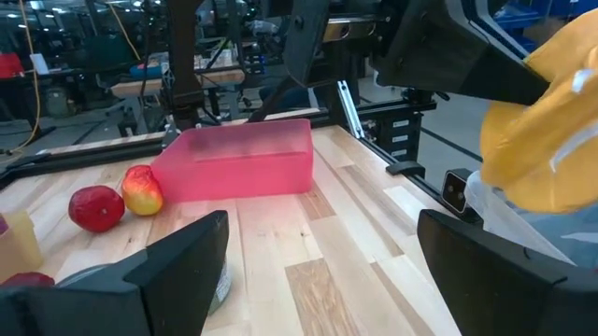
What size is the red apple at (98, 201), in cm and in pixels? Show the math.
Actual size ≈ 6.2 cm
Edge pixels: (86, 228), (106, 187)
Size in the image = √((106 − 86)² + (228 − 187)²) = 46 px
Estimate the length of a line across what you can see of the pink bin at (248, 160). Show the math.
Actual size ≈ 24.0 cm
Edge pixels: (151, 167), (312, 155)
Size in the image = √((312 − 151)² + (167 − 155)²) = 161 px
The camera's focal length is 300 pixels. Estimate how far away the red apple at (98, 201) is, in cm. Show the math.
Distance from the camera = focal length × actual size / size in the image = 300 × 6.2 / 46 = 40.4 cm
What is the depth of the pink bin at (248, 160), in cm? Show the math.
Distance from the camera = focal length × actual size / size in the image = 300 × 24.0 / 161 = 44.7 cm
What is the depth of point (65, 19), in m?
3.546
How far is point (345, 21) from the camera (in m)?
0.141
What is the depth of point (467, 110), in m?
3.435
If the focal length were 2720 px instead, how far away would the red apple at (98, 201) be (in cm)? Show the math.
Distance from the camera = focal length × actual size / size in the image = 2720 × 6.2 / 46 = 366.6 cm
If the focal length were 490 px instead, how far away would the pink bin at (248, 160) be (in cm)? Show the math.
Distance from the camera = focal length × actual size / size in the image = 490 × 24.0 / 161 = 73.0 cm
